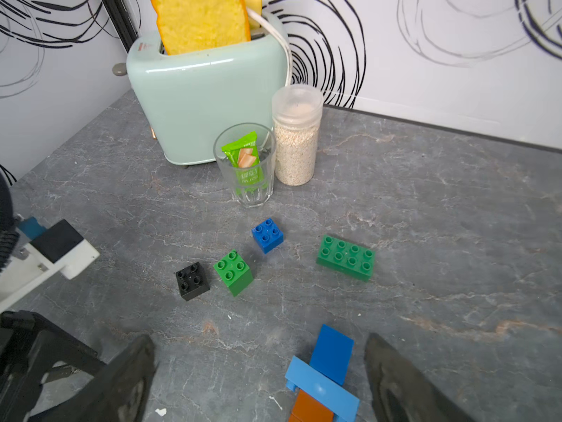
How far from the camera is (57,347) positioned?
0.155 m

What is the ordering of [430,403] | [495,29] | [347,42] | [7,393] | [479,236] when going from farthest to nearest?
[347,42] > [495,29] > [479,236] > [7,393] > [430,403]

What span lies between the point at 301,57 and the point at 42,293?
0.575 m

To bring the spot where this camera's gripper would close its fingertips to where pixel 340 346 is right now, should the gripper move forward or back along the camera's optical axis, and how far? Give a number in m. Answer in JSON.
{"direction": "forward", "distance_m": 0.141}

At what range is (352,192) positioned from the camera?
37.3cm

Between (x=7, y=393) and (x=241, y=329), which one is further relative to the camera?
(x=241, y=329)

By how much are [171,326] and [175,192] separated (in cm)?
19.8

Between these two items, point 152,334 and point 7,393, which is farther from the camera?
point 152,334

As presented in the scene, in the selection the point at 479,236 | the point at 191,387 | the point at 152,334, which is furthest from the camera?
the point at 479,236

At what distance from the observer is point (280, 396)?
0.238 meters

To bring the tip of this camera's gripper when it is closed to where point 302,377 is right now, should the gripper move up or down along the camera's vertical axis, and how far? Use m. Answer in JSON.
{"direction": "down", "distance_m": 0.093}

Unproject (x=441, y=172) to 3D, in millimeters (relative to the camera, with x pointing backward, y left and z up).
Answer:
(-391, -247, 55)

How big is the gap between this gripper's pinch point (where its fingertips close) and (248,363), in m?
0.190

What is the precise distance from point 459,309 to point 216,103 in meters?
0.376

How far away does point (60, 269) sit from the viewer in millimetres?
191

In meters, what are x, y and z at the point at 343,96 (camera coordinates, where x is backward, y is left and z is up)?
(-0.512, -0.130, 0.226)

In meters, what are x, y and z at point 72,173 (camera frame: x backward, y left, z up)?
(-0.411, 0.394, 0.066)

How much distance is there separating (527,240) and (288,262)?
30.3 cm

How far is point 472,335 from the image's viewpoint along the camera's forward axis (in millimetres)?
269

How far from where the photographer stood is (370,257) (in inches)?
11.48

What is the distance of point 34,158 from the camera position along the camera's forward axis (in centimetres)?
46.9

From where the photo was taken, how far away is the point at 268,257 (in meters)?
0.317

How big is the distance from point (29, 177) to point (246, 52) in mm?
472

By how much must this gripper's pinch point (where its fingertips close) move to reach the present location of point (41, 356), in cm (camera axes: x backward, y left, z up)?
(-5.1, 15.5, -4.2)

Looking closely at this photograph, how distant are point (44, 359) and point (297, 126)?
0.301m

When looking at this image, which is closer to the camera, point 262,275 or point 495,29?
point 262,275

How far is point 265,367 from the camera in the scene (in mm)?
251
